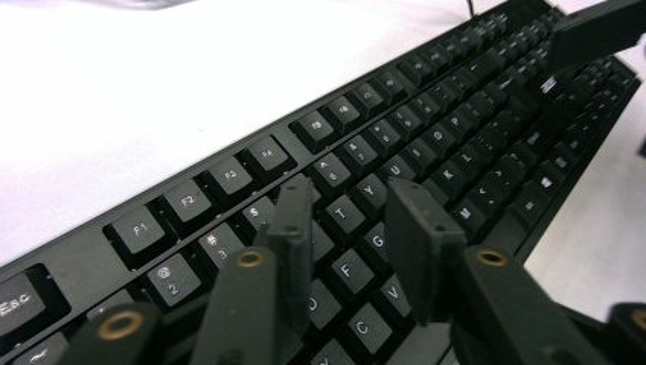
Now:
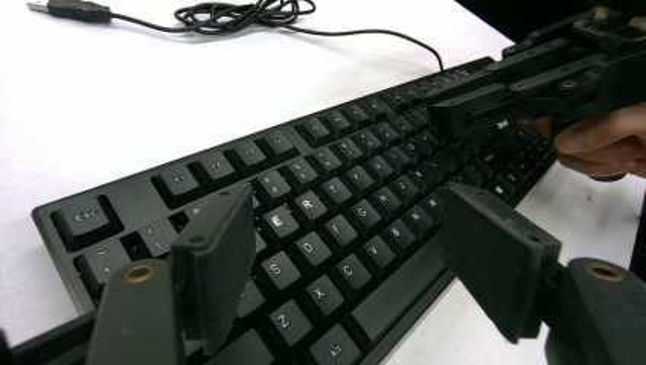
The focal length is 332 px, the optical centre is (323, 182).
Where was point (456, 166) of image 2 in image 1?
[493, 156]
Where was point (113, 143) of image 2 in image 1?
[60, 169]
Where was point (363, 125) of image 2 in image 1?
[376, 111]
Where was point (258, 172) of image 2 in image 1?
[241, 202]
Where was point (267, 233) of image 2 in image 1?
hidden
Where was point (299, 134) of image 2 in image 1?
[295, 135]
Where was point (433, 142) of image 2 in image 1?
[465, 125]
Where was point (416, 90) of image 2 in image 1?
[442, 52]
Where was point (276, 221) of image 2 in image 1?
hidden
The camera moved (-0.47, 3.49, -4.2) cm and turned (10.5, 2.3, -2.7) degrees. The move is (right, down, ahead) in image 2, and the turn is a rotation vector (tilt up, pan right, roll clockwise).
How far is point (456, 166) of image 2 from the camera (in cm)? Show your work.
Same point in image 1: (493, 156)
Lens distortion: small
With the camera's turn undone = (493, 156) rotated by (-10.5, -2.3, 2.7) degrees = (477, 225)
Parallax in y = 225 - 166 = 59 px
Pixels from centre = 225 - 182 = 43 px
Depth = (focal length × move down - pixels from centre × move ahead) / parallax = (332 × 3.49 - 43 × (-4.2)) / 59 = (1158.68 - (-180.6)) / 59 = 1339.28 / 59 = 22.7 cm
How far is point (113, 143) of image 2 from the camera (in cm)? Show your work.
Same point in image 1: (60, 169)
Lens distortion: small
With the camera's turn undone = (60, 169) rotated by (-10.5, -2.3, 2.7) degrees = (35, 217)
Parallax in x = 35 - 113 = -78 px
Pixels from centre = 35 - 323 = -288 px
Depth = (focal length × move right - pixels from centre × move ahead) / parallax = (332 × (-0.47) - (-288) × (-4.2)) / (-78) = (-156.04 - 1209.6) / (-78) = -1365.64 / (-78) = 17.5 cm
